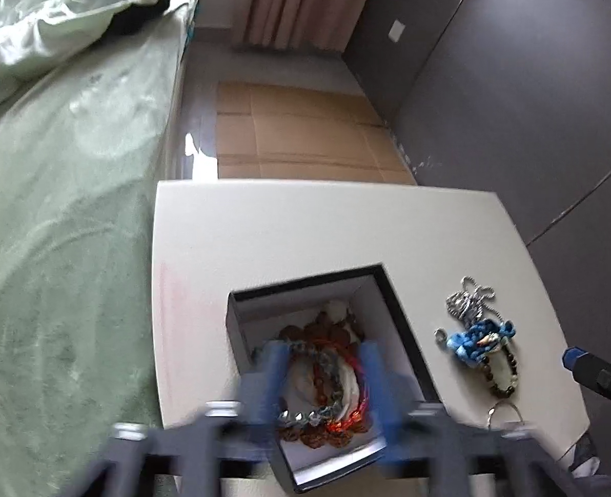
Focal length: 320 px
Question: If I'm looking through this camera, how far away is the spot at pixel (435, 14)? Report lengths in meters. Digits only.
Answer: 0.834

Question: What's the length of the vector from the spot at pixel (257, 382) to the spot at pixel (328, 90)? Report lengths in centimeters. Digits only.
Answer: 141.9

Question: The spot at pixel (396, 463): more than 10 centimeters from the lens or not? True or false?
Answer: false

